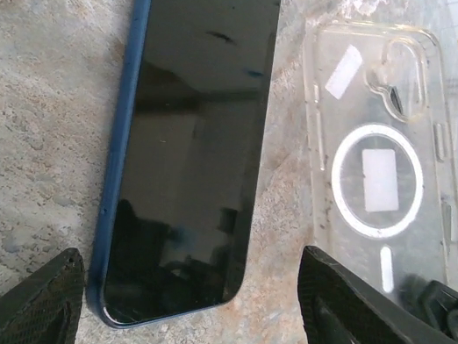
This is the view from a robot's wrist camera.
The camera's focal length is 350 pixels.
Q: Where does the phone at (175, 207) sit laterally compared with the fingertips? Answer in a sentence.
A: That's 5 mm left.
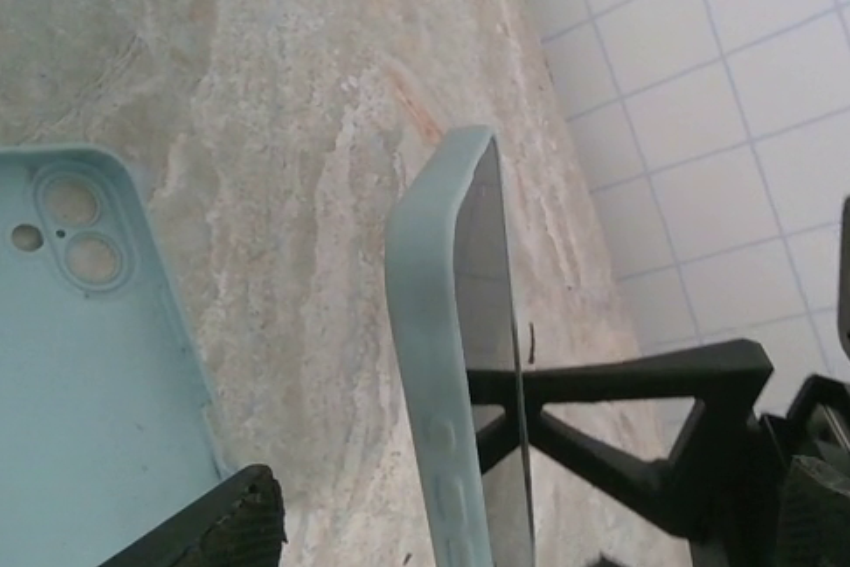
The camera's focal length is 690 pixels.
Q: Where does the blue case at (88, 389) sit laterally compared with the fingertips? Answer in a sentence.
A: That's 124 mm left.
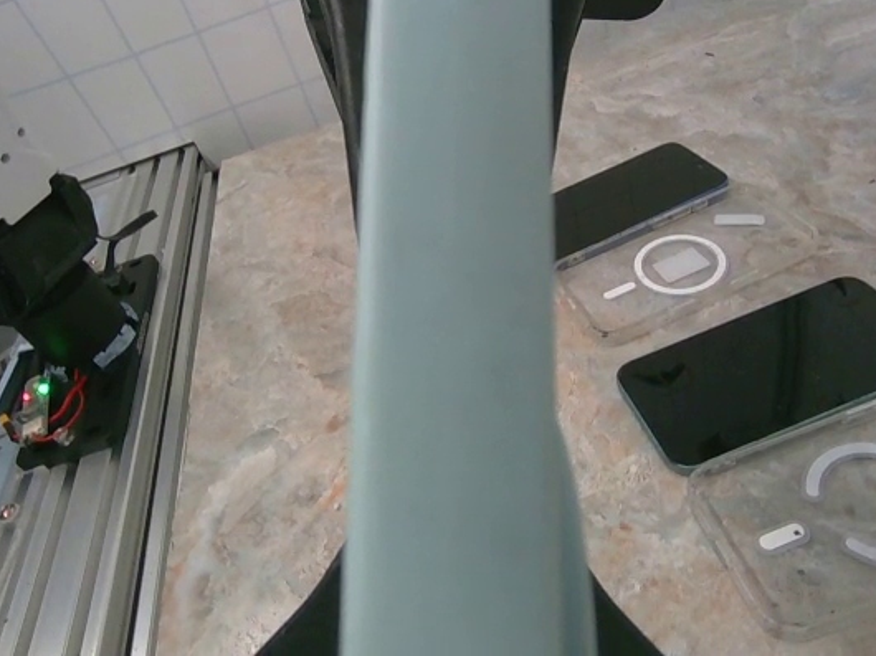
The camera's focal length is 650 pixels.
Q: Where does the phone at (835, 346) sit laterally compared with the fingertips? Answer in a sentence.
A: That's 193 mm right.
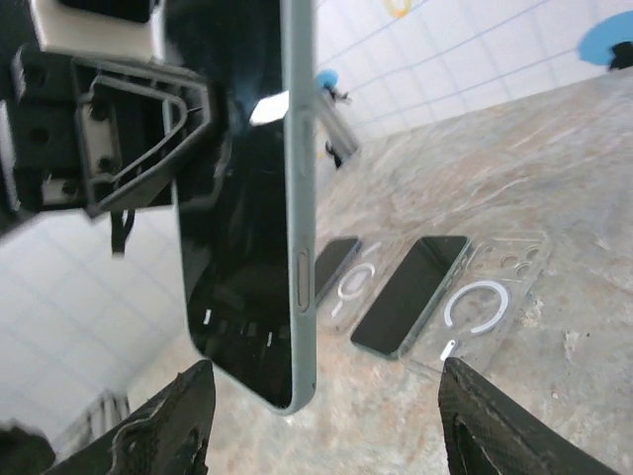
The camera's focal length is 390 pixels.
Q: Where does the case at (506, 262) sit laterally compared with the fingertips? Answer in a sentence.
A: That's 159 mm right.
